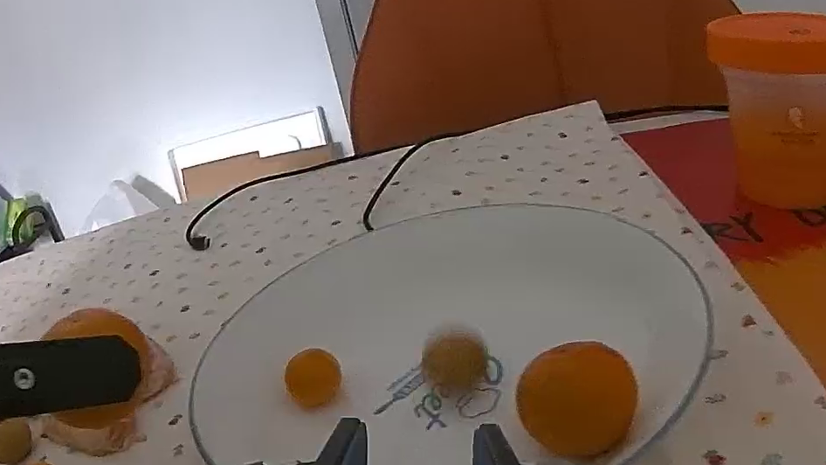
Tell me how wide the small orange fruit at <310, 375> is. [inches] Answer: ~1.0 in.
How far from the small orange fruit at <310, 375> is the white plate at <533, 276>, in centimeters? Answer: ~11.6 cm.
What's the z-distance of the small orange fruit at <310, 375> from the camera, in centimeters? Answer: ~27.1 cm.
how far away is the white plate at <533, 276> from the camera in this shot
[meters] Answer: ~0.310 m.
